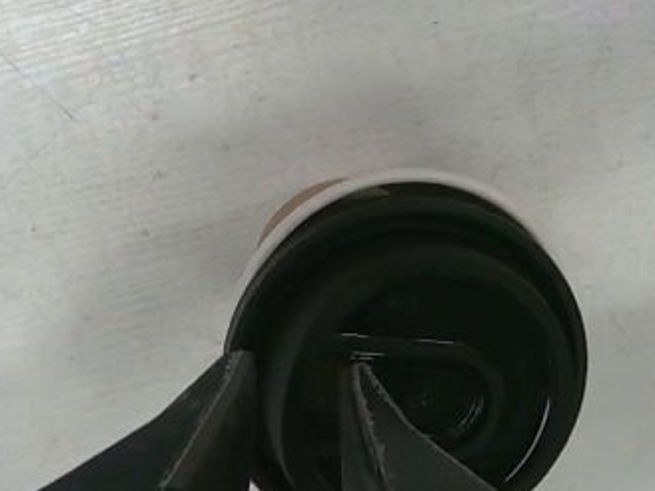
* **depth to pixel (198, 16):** 10 inches
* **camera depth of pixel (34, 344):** 11 inches
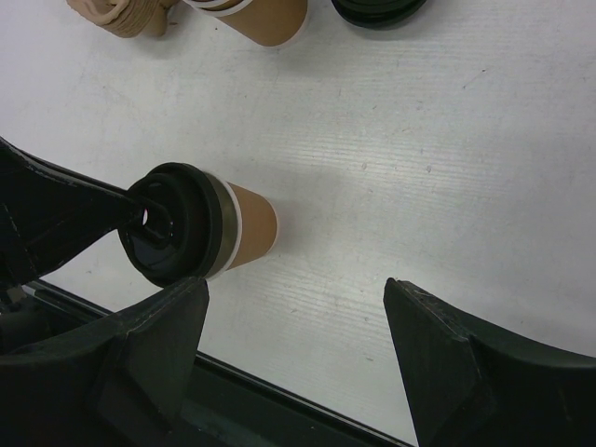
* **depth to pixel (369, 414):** 12 inches
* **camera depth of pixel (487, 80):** 11 inches
